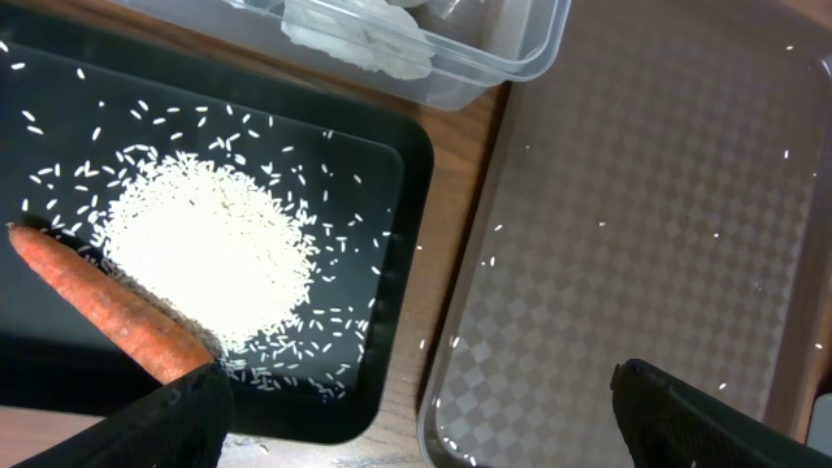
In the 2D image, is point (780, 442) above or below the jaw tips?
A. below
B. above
A. below
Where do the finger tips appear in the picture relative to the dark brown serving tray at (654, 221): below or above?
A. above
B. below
B. below
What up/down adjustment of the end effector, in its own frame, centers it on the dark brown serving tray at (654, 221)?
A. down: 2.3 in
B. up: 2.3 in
A. down: 2.3 in
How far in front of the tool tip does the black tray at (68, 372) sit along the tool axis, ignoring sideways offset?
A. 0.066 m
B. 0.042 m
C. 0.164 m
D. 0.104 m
D. 0.104 m
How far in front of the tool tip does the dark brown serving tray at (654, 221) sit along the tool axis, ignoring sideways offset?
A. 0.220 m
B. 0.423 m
A. 0.220 m
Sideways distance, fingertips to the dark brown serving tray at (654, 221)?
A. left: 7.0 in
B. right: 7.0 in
B. right: 7.0 in
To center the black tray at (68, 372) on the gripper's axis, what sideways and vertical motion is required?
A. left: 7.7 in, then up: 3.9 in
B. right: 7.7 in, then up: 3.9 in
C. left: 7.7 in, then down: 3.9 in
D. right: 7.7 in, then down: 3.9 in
C. left: 7.7 in, then down: 3.9 in
